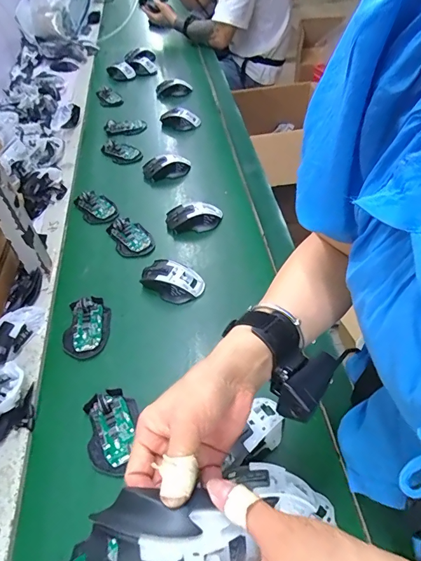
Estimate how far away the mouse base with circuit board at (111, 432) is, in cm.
52.4
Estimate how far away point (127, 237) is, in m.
0.773
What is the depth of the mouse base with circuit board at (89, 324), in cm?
64.1
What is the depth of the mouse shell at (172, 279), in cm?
68.4
